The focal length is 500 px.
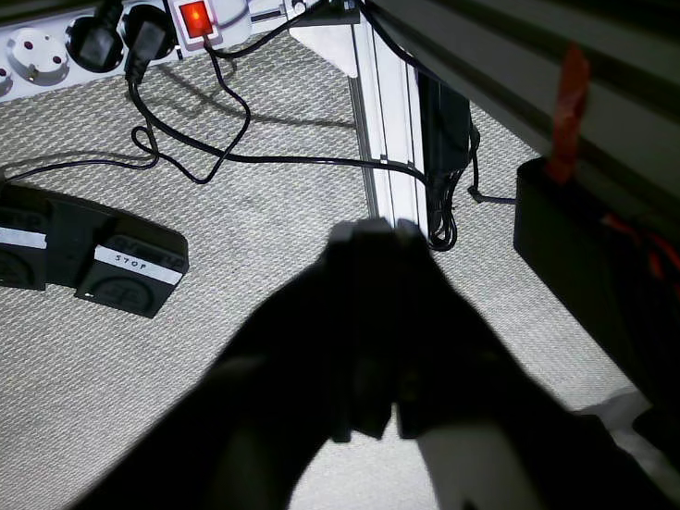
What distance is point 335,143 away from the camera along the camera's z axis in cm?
48.6

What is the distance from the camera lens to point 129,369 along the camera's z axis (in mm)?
602

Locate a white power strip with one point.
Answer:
(43, 47)

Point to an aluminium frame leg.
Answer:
[391, 144]

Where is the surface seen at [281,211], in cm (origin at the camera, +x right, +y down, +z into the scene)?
(-5.8, -4.4, 51.7)

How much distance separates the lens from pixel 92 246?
1.581 ft

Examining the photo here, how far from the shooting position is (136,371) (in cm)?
60.6

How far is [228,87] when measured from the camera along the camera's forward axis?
43.6cm

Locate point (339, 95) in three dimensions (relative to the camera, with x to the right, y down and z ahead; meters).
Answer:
(0.000, -0.143, 0.459)

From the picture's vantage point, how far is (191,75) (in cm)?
42.4

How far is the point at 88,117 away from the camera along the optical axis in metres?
0.428

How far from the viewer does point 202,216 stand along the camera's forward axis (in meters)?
0.502
